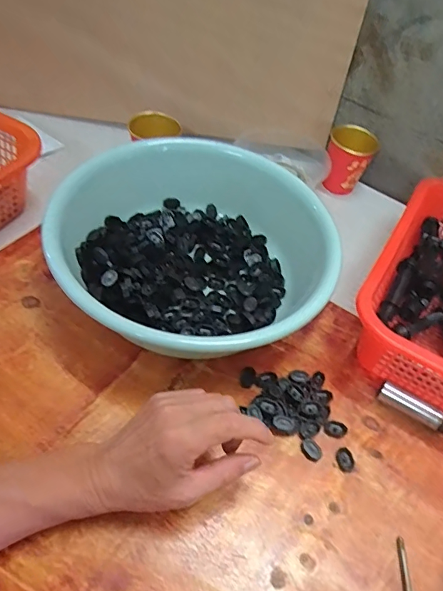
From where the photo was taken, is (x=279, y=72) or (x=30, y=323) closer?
(x=30, y=323)

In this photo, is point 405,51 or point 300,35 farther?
point 300,35

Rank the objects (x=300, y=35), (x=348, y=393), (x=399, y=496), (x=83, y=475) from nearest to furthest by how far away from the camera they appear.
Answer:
(x=83, y=475) → (x=399, y=496) → (x=348, y=393) → (x=300, y=35)

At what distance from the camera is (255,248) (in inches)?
22.93

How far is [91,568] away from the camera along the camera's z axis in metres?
0.36

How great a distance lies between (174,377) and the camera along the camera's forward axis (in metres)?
0.48

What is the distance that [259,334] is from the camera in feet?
1.34

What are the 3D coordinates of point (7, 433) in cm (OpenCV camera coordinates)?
(-19.3, 12.4, 41.7)

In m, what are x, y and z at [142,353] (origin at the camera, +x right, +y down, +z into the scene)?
(-0.083, 0.061, 0.486)

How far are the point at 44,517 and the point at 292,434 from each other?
9.04 inches

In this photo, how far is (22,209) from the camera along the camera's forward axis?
0.61m

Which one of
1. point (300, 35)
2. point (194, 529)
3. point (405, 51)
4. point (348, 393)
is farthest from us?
point (300, 35)

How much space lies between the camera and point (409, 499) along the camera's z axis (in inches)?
17.00

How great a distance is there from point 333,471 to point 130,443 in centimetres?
20.2

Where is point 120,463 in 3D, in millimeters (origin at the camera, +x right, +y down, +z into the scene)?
(-77, 128, 354)

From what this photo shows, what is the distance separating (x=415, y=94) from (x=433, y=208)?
0.16m

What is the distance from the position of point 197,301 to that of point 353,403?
7.89 inches

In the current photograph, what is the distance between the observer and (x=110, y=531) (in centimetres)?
38.3

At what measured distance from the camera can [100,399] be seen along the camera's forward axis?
455 mm

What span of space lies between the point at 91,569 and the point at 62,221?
1.068 feet

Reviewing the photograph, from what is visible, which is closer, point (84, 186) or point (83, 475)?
point (83, 475)

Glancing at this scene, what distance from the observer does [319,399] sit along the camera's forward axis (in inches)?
18.75

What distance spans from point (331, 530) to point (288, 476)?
2.24 inches
